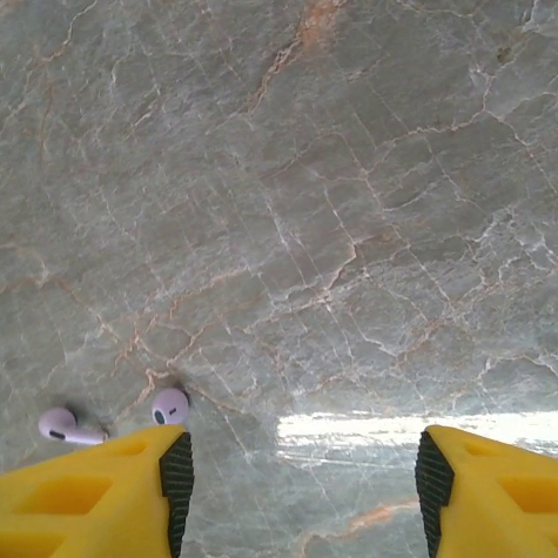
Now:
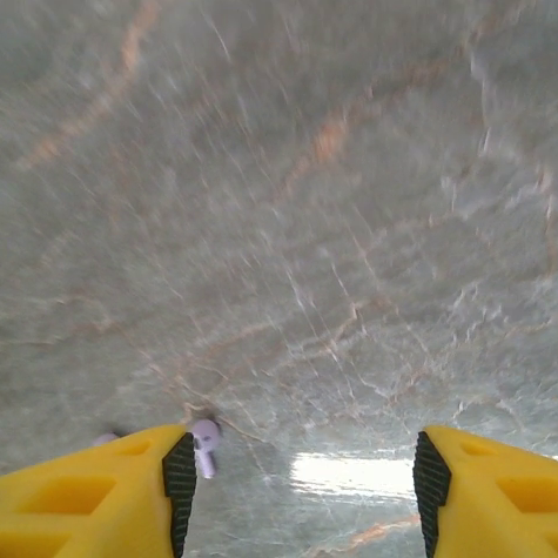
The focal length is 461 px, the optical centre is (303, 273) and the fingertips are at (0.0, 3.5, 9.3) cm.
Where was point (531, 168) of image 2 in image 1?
out of view
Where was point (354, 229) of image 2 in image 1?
[352, 141]
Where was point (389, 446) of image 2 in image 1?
[397, 415]
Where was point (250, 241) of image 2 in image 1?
[218, 163]
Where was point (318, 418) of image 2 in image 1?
[309, 383]
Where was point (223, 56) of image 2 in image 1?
out of view
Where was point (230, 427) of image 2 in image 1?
[202, 396]
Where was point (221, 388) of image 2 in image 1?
[189, 350]
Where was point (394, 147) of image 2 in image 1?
[405, 25]
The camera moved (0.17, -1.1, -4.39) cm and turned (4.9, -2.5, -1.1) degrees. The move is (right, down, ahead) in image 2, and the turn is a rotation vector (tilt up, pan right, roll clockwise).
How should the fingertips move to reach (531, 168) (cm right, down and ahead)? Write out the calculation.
Match in image 1: out of view, so can't triangulate
Estimated depth ~ 16.9 cm
Right of the camera ~ 8.5 cm
Down from the camera ~ -3.9 cm
From the fingertips = (right, down, depth) - fingertips = (8.5, -3.9, 16.9) - (0.0, 3.5, 9.3) = (8.5, -7.4, 7.6) cm
Between the fingers? no
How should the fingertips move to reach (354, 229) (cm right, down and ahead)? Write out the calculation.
Match in image 1: (352, 141)
Lens distortion: small
With the camera's turn undone = (352, 141) rotated by (-4.9, 2.5, 1.1) degrees = (373, 183)
Parallax in y = 183 - 229 = -46 px
Pixels from centre = 183 - 273 = -90 px
Depth = (focal length * move down - pixels from centre * move ahead) / parallax = (461 * (-1.1) - (-90) * (-4.39)) / (-46) = (-507.1 - 395.1) / (-46) = -902.2 / (-46) = 19.6 cm
Right of the camera = (x - centre x) * depth / focal length = (354 - 303) * 19.6 / 461 = 2.2 cm
Down from the camera = (y - centre y) * depth / focal length = (229 - 273) * 19.6 / 461 = -1.9 cm
From the fingertips = (right, down, depth) - fingertips = (2.2, -1.9, 19.6) - (0.0, 3.5, 9.3) = (2.2, -5.4, 10.3) cm
Between the fingers? no
